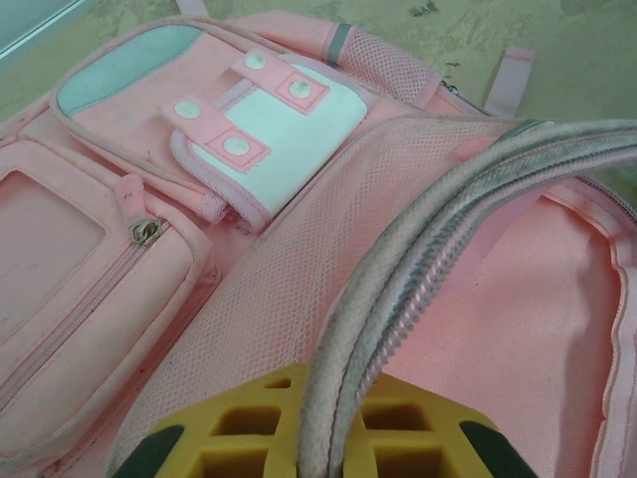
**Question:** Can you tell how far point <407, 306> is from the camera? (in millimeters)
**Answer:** It's 65 mm away.

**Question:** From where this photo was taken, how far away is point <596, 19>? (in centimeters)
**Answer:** Around 36.5 cm.

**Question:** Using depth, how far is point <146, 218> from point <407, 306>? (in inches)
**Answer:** I get 6.0 in.

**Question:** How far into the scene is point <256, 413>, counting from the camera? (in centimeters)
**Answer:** 7.2 cm from the camera.

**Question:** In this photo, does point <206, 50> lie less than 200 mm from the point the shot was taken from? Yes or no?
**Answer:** no

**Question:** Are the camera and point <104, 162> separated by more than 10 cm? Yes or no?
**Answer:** yes

